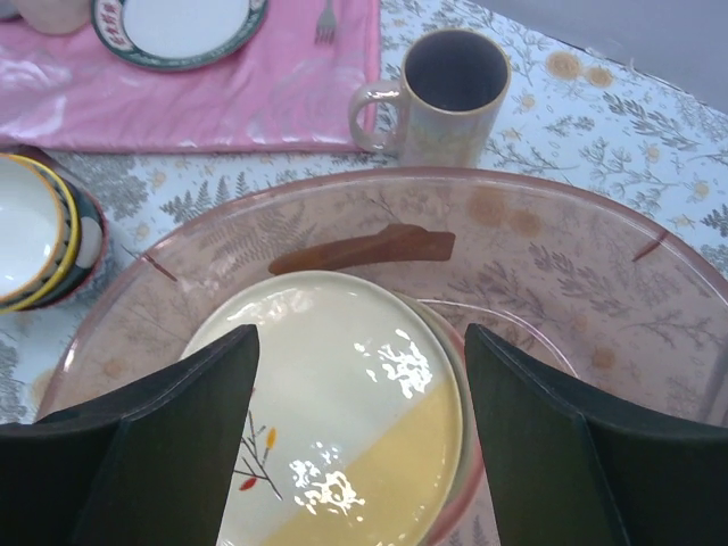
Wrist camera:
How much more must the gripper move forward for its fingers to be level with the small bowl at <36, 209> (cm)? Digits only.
16.6
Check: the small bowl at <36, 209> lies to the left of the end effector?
Yes
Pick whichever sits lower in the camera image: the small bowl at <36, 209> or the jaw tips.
The jaw tips
